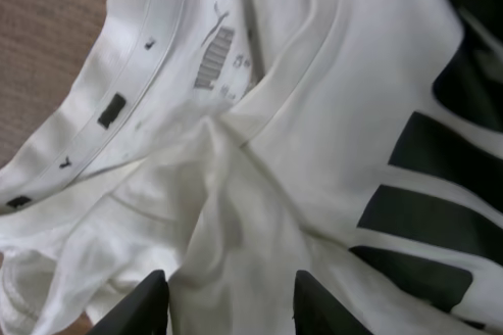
Q: Tell me how far the end effector's fingertips are from the collar at (126, 97). Roughly is fine.
A: Around 7cm.
